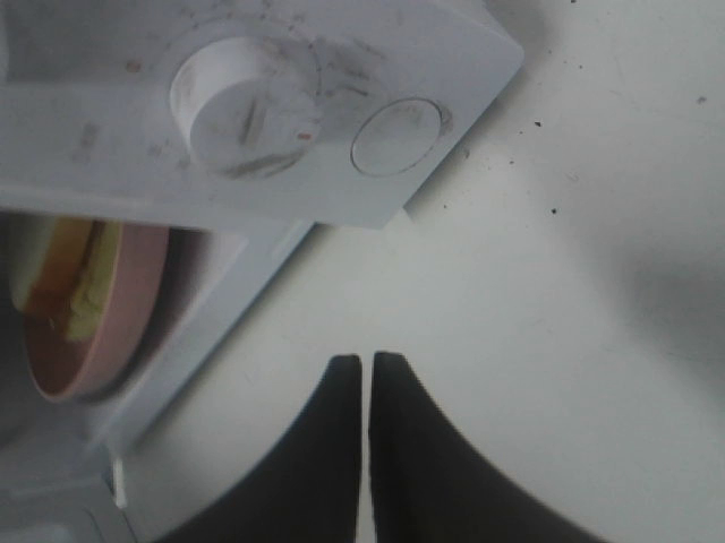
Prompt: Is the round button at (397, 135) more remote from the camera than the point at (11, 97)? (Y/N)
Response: Y

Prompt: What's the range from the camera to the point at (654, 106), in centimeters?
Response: The camera is 18.1 cm from the point at (654, 106).

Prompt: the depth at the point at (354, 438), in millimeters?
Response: I'd say 85 mm.

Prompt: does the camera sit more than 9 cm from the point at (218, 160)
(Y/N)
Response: Y

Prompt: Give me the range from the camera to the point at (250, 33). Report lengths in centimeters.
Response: Close to 14.4 cm.

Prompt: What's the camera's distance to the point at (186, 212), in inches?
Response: 7.3 in or so.

